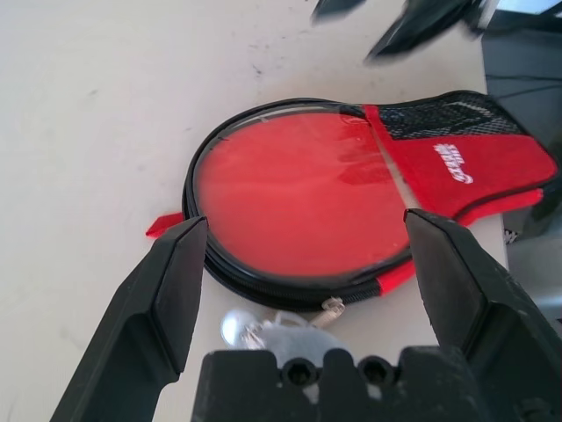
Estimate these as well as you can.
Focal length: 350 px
- distance from camera to the point at x=19, y=203 in cm? A rough figure will do. Format: JSON
- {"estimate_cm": 28}
- Is the point at x=458, y=273 farther from the camera than the point at x=258, y=108? Format: JSON
- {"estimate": false}
- I need to know: is the point at x=105, y=138 over 50 centimeters from the camera? Format: JSON
- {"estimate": false}
